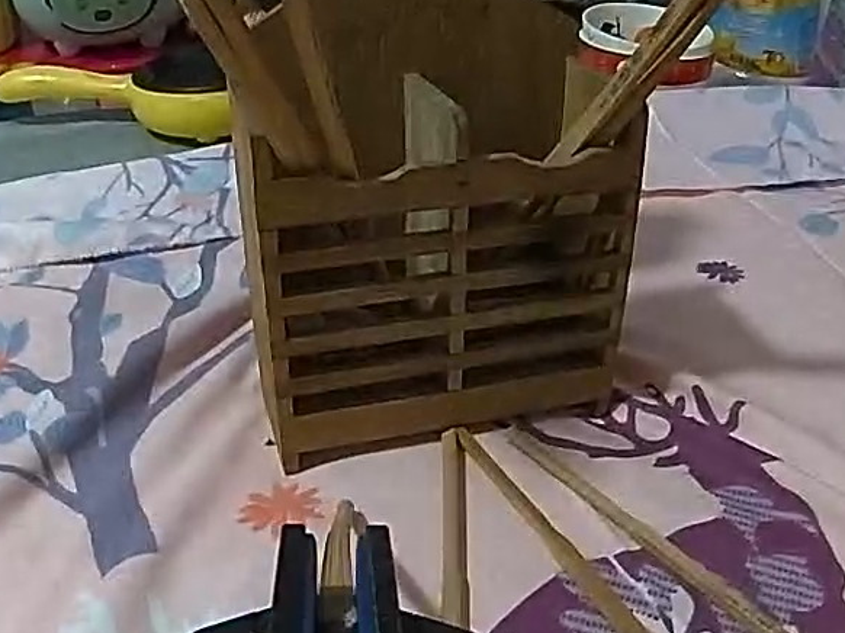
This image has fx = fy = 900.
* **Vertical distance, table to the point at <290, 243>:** 8.8 cm
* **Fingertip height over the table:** 12.7 cm
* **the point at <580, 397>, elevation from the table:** 0.0 cm
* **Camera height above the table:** 22.7 cm
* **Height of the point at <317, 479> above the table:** 0.0 cm
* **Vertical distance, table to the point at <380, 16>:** 14.9 cm
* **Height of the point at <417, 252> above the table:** 8.0 cm
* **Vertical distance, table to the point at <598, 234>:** 7.7 cm
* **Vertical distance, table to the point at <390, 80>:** 12.4 cm
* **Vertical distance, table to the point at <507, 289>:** 5.6 cm
